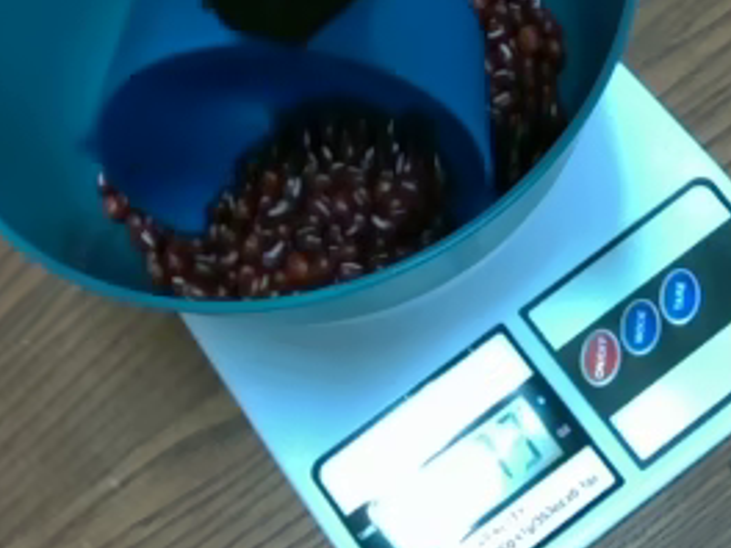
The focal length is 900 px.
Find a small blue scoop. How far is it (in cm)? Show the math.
Pixel: (203, 84)
Edges: (107, 88), (484, 76)
Size in the image = √((484 − 107)² + (88 − 76)²) = 377 px
Physical size ≈ 7.9 cm
Distance from the camera = focal length × physical size / size in the image = 900 × 7.9 / 377 = 18.9 cm
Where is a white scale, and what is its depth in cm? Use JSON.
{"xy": [480, 416], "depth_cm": 25.2}
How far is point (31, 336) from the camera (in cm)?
29.1
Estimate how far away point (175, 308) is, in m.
0.179
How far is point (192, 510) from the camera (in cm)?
26.9
